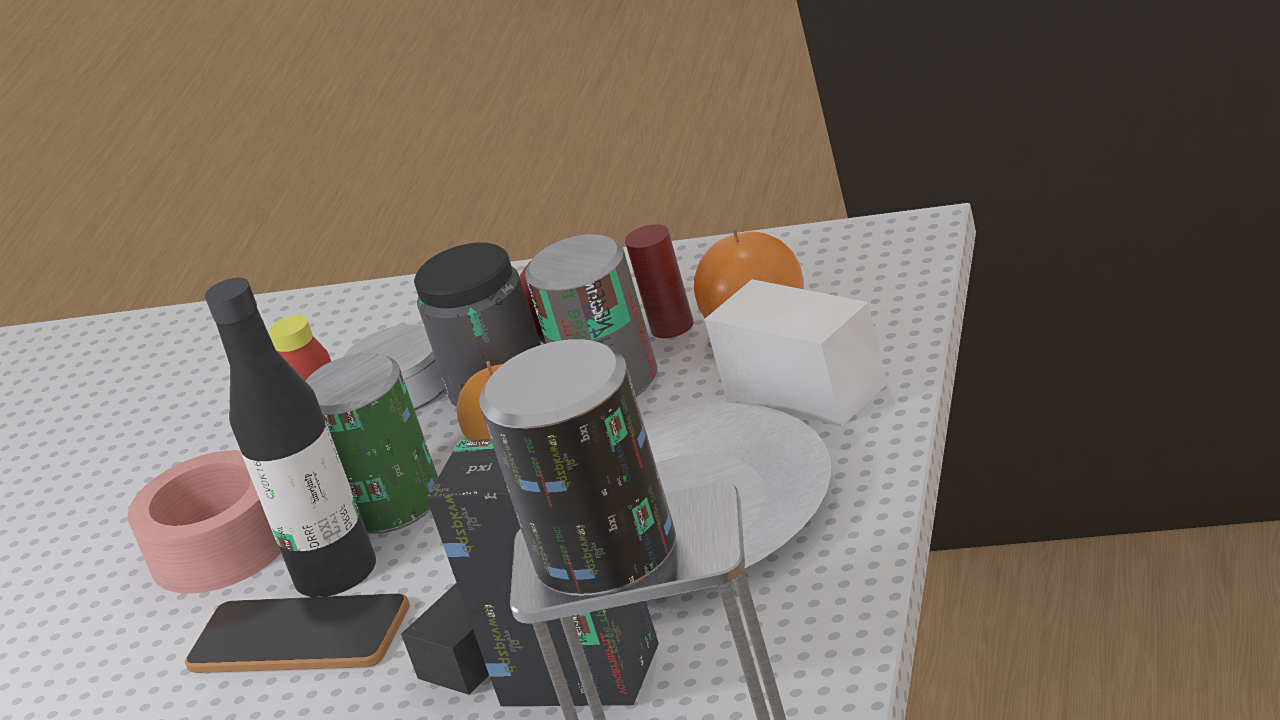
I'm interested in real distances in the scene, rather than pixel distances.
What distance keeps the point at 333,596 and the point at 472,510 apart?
259 mm

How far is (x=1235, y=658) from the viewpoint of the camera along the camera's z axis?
266.2 centimetres

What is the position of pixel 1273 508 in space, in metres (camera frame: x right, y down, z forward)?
(0.718, 0.168, 2.832)

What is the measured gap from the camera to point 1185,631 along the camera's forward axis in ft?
8.923

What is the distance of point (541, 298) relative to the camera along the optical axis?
1797 mm

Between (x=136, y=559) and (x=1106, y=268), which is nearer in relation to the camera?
(x=136, y=559)

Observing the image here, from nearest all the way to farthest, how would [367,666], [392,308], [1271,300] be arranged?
[367,666] < [392,308] < [1271,300]

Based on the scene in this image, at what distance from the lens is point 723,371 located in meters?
1.789

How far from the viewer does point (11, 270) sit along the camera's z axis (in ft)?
14.110

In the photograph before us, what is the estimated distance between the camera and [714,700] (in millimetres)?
1514

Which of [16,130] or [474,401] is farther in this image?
[16,130]

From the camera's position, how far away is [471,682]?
1579 mm

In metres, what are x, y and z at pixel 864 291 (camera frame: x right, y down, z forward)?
(0.170, -0.052, 1.886)

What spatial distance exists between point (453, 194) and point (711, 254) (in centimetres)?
231.2

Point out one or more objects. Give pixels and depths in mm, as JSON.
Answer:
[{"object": "bottle", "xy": [289, 453], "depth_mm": 1657}, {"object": "can", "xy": [376, 438], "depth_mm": 1725}]

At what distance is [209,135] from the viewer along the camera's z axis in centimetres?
459.2

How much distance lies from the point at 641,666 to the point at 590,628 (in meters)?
0.059

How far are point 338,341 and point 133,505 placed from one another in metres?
0.292
